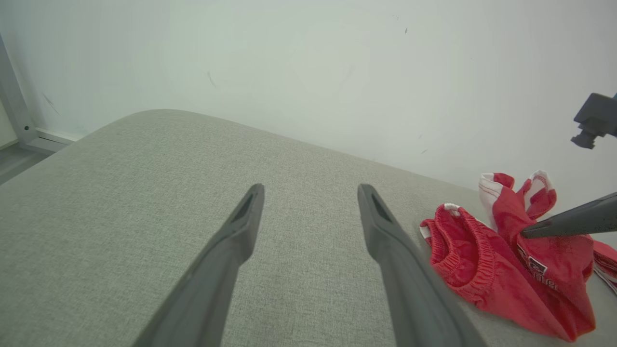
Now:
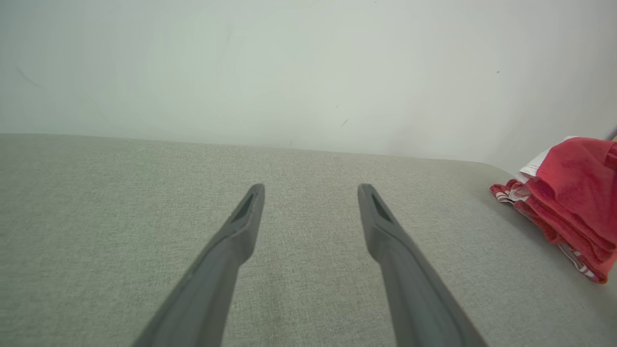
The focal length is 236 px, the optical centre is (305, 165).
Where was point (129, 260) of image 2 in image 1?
[290, 197]
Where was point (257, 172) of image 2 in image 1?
[356, 170]
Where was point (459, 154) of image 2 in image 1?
hidden
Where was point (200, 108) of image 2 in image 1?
[312, 119]
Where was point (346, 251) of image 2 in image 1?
[419, 234]
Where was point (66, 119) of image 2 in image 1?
[224, 111]
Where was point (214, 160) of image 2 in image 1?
[327, 156]
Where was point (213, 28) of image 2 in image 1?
[338, 63]
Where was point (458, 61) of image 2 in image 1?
[547, 113]
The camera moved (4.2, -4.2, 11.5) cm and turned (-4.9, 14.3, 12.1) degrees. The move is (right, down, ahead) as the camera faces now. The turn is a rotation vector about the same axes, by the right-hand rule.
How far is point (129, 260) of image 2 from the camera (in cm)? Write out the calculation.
Match in image 1: (290, 197)
Lens distortion: small
Without the rotation = (290, 197) rotated by (4.9, -14.3, -12.1) degrees = (235, 187)
Shift in x = 235 - 129 = 106 px
Pixels from centre = 235 - 305 = -70 px
Depth = (focal length × move right - pixels from centre × move ahead) / shift = (236 × 4.2 - (-70) × 11.5) / 106 = (991.2 - (-805)) / 106 = 1796.2 / 106 = 16.9 cm
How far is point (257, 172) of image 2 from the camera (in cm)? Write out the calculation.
Match in image 1: (356, 170)
Lens distortion: small
Without the rotation = (356, 170) rotated by (4.9, -14.3, -12.1) degrees = (295, 145)
Shift in x = 295 - 257 = 38 px
Pixels from centre = 295 - 305 = -10 px
Depth = (focal length × move right - pixels from centre × move ahead) / shift = (236 × 4.2 - (-10) × 11.5) / 38 = (991.2 - (-115)) / 38 = 1106.2 / 38 = 29.1 cm
